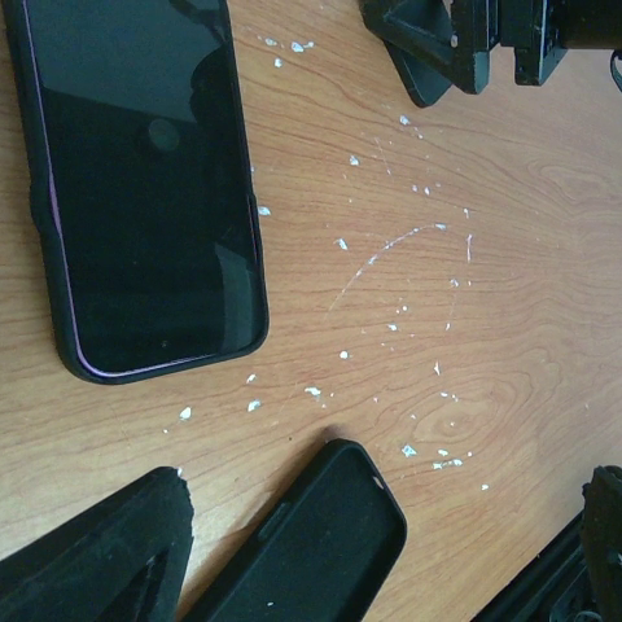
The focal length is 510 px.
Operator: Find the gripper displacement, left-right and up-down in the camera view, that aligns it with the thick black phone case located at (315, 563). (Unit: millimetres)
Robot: Left: 31 mm and down: 128 mm.
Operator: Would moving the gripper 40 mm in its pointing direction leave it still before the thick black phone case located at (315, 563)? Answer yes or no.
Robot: Yes.
